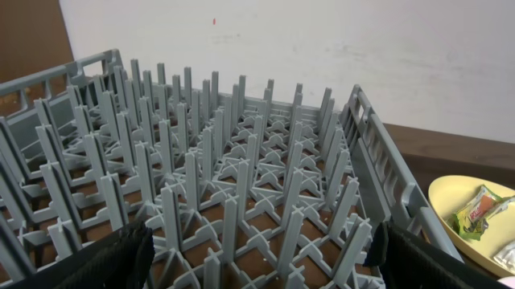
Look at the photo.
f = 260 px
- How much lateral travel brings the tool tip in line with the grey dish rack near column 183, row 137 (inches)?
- Just about 4.4 inches to the left.
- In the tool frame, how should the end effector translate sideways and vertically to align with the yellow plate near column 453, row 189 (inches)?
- You'd move 11.4 inches to the right and 6.2 inches down.
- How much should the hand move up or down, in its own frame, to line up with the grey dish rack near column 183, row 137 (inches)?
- It's 3.4 inches down in the gripper's frame.
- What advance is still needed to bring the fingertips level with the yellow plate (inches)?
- It's 9.8 inches.
